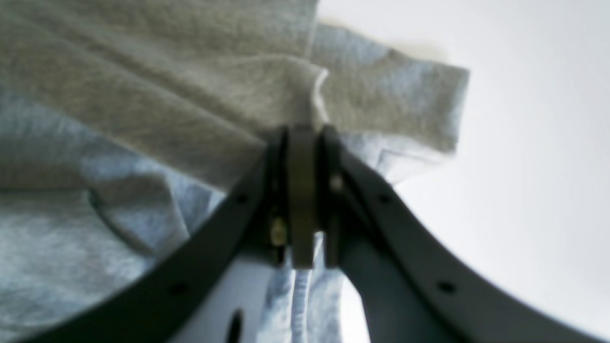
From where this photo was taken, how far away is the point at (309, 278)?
20.0 cm
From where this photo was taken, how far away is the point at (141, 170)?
15.4 cm
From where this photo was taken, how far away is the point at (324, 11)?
17.7 cm
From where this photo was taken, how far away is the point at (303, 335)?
20.3 cm
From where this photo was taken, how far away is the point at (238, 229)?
7.4 cm
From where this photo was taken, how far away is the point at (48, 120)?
15.7 cm
